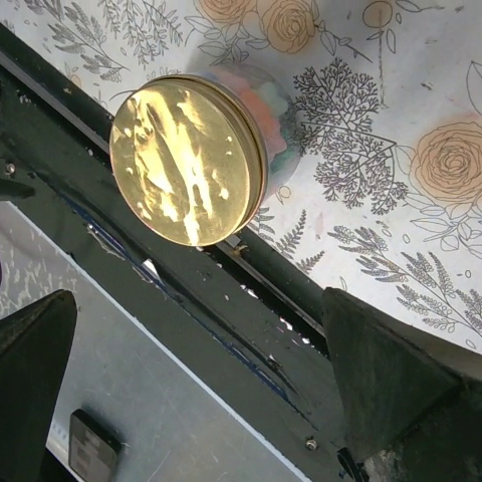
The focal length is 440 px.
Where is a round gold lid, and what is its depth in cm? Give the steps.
Pixel: (185, 146)
Edge pixels: (143, 88), (231, 233)
Apparent size = √((231 − 143)² + (233 − 88)²) = 170 px
Real size ≈ 7.9 cm
Distance = focal length × real size ÷ apparent size = 440 × 7.9 ÷ 170 = 20.4 cm
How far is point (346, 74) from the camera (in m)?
0.212
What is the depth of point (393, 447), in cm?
9.5
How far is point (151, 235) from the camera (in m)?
0.341
